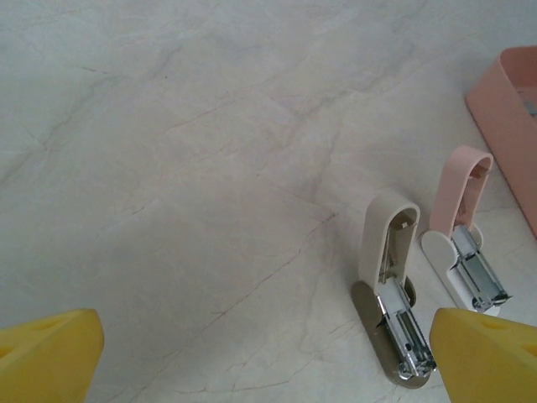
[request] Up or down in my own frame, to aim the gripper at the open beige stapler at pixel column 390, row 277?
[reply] Shift down.
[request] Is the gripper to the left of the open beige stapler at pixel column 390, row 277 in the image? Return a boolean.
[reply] true
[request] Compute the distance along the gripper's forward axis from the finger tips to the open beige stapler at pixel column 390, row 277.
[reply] Close to 0.080 meters.
